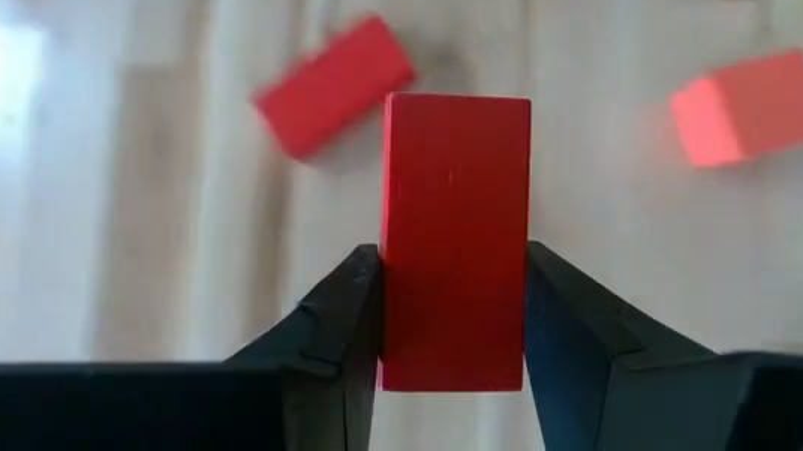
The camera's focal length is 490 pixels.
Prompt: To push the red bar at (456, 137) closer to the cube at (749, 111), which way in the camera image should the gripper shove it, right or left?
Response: right

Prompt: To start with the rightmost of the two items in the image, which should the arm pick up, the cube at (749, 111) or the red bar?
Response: the cube

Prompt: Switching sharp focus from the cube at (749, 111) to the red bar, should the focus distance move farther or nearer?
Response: nearer

